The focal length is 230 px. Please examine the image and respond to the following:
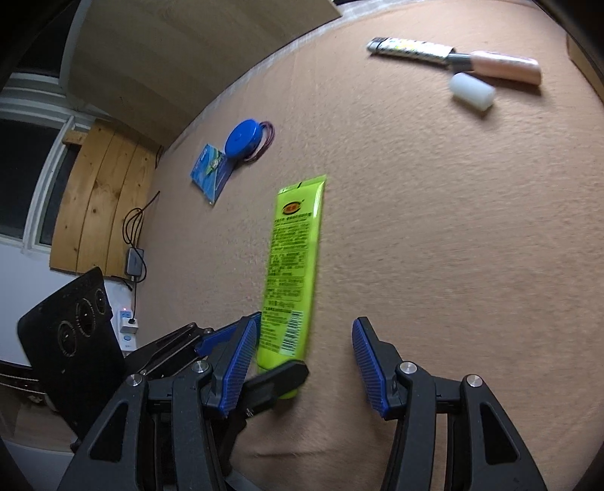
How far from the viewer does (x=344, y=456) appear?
11.5 centimetres

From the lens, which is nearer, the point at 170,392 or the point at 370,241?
the point at 170,392

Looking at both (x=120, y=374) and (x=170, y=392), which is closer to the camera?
(x=170, y=392)

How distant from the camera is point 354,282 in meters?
0.14

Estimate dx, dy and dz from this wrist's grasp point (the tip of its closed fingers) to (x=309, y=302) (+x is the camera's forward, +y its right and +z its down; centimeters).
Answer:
(1.4, 0.3, -1.1)

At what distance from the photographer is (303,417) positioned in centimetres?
14.1

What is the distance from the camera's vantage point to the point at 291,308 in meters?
0.14

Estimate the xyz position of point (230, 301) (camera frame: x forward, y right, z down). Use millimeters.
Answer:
(210, -69, 37)

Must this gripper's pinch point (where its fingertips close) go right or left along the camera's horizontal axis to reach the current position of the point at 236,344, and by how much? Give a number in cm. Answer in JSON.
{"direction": "left", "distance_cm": 3.0}

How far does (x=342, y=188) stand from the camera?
0.490 feet

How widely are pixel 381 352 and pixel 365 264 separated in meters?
0.06

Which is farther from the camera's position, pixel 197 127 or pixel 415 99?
pixel 197 127

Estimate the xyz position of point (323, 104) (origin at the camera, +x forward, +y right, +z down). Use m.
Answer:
(0.172, 0.018, -0.139)

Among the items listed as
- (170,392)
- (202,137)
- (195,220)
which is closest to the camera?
(170,392)

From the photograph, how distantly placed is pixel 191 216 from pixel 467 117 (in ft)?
1.08

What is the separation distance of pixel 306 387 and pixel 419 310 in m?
0.09

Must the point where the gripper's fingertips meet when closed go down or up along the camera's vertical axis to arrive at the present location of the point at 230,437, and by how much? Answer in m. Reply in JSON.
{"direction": "down", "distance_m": 0.046}

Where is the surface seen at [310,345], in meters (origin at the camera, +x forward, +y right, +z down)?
(0.148, 0.005, 0.056)

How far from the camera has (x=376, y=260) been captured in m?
0.13

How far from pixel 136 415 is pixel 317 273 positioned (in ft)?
0.42

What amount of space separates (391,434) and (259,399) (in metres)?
0.08

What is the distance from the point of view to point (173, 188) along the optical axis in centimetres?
38.2

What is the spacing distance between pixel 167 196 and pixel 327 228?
397 mm

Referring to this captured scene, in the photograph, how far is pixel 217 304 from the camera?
224mm

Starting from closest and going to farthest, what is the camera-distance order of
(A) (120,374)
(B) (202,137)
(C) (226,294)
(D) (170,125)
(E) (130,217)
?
(A) (120,374), (C) (226,294), (B) (202,137), (D) (170,125), (E) (130,217)

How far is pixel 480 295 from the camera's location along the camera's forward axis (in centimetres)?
8.9

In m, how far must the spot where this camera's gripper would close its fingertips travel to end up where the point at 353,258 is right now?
0.05
